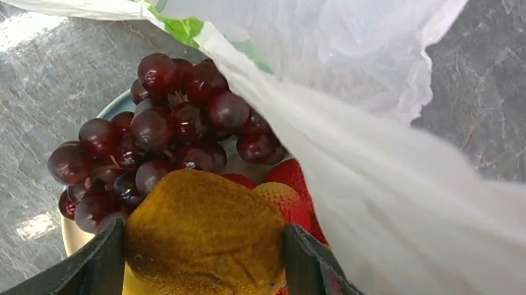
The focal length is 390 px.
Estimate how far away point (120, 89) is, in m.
0.244
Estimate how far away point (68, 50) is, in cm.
23.6
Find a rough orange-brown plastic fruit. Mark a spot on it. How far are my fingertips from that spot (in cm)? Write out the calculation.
Where the fingertips would meet: pixel (206, 232), depth ≈ 14.9 cm
Rough orange-brown plastic fruit: pixel (204, 237), depth ≈ 13.6 cm
Forward = object depth − fingertip depth = 13.6 − 14.9 = -1.3 cm
Right of the fingertips ≈ -0.1 cm
Down from the fingertips ≈ 0.0 cm
Straight-line distance = √(forward² + right² + down²) = √((-1.3)² + (-0.1)² + 0.0²) = 1.3 cm
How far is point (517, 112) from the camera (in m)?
0.263
